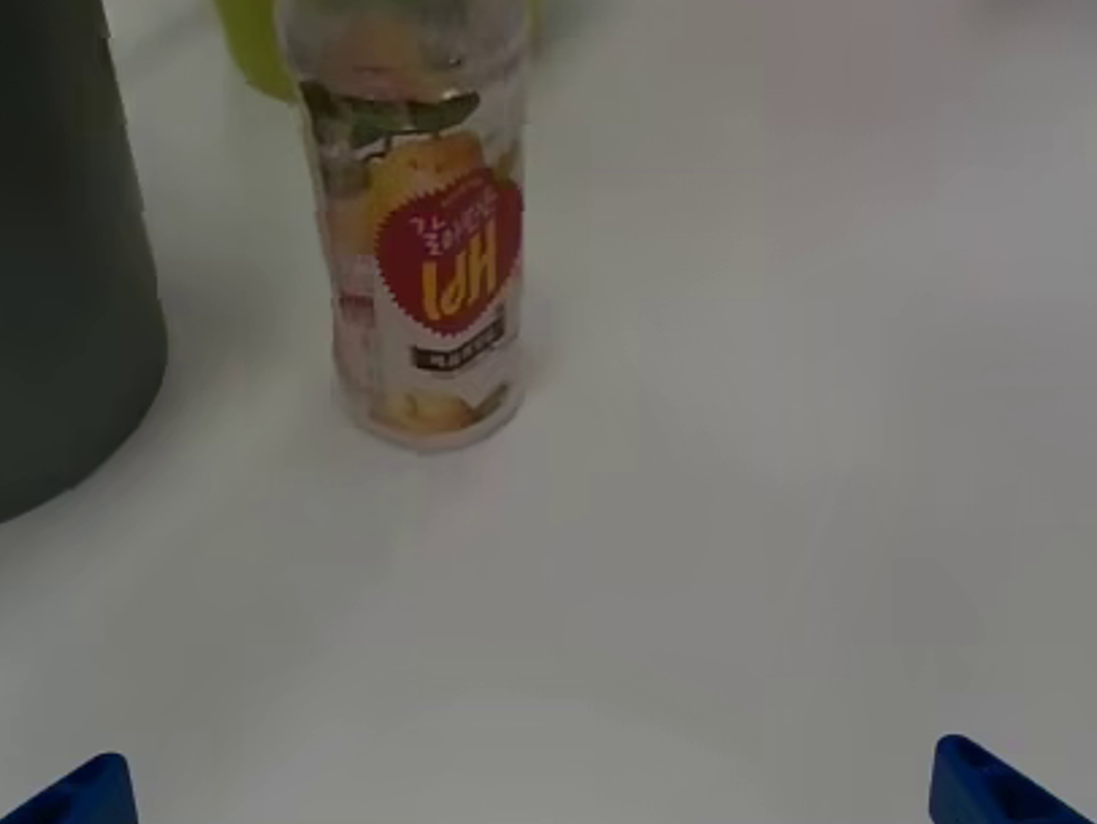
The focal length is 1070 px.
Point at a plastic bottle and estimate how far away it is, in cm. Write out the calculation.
Pixel: (404, 42)
Opposite edges: (305, 105), (526, 66)
Size in pixels = √((526 − 305)² + (105 − 66)²) = 224 px
Actual size ≈ 6.0 cm
Depth = focal length × actual size / size in pixels = 1070 × 6.0 / 224 = 28.7 cm
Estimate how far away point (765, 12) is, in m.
0.57
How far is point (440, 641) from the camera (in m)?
0.33
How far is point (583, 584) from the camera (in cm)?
34.4
